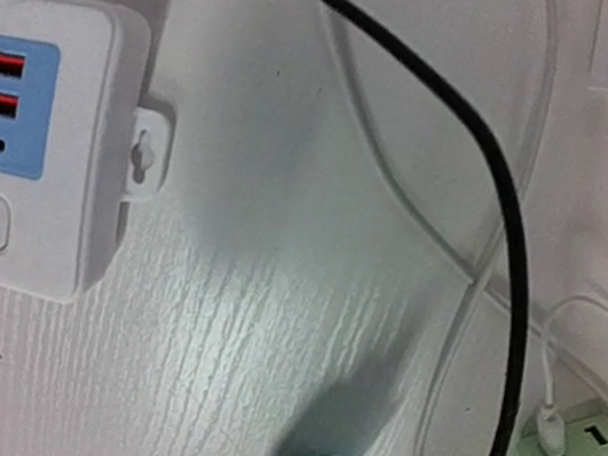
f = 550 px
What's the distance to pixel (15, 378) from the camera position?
Along the camera's viewing axis, pixel (15, 378) is 17.9 cm out.
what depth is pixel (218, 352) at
The camera sees pixel (218, 352) at a depth of 17.5 cm.
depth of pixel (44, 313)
From the viewpoint of this photo, pixel (44, 313) is 17.2 cm away.
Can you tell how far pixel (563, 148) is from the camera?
From where the picture was taken, pixel (563, 148) is about 15.6 cm away.
